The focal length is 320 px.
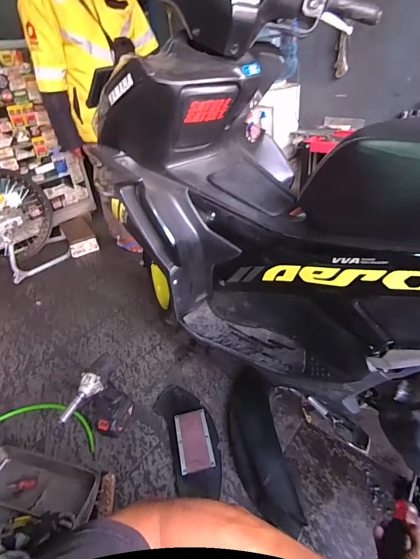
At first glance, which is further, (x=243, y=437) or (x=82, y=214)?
(x=82, y=214)

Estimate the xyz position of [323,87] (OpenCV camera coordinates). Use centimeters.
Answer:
(51.4, -87.1, 147.1)

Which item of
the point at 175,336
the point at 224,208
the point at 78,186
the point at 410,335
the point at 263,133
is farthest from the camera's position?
the point at 78,186

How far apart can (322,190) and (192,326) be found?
50.4 centimetres

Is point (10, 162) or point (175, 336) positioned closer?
point (175, 336)

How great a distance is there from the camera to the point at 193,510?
345 mm

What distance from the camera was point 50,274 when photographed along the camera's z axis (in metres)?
1.643

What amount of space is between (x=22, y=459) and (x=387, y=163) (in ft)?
3.626

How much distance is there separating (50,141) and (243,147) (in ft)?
4.563

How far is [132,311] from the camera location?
1395 millimetres

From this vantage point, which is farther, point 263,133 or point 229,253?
point 263,133

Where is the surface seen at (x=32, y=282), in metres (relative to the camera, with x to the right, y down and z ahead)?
(-0.873, 0.014, 1.593)

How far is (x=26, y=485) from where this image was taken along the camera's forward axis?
0.843 metres

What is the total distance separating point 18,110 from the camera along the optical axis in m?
1.665

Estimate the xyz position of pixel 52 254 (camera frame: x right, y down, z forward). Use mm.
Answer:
(-866, -138, 1779)

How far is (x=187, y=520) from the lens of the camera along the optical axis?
13.26 inches

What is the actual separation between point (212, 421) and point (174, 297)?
1.272 feet

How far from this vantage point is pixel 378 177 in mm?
503

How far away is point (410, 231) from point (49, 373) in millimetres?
1169

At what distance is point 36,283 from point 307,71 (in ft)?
5.307

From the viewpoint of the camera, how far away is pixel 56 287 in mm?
1564

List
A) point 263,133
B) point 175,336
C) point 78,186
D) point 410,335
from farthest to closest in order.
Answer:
point 78,186, point 175,336, point 263,133, point 410,335

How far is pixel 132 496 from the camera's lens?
82.0 cm
